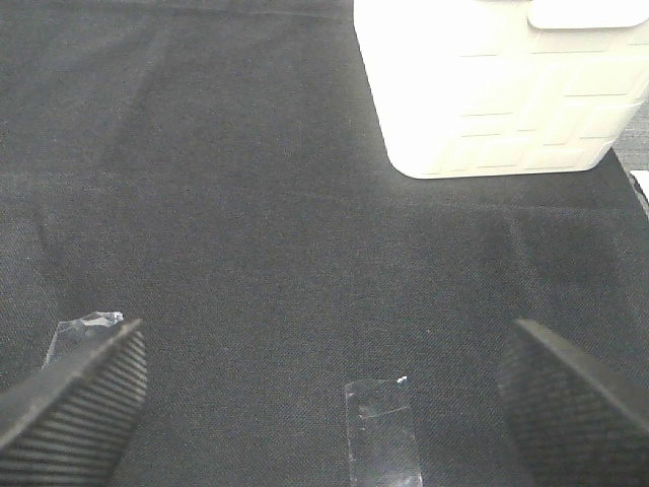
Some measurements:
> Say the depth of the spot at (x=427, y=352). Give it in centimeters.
36.4 cm
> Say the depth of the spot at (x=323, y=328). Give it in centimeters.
37.2 cm
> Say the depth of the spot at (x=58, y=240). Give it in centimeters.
41.0 cm
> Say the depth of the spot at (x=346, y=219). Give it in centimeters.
44.4 cm
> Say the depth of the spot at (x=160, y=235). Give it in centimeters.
42.0 cm
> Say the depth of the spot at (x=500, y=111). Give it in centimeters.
41.0 cm
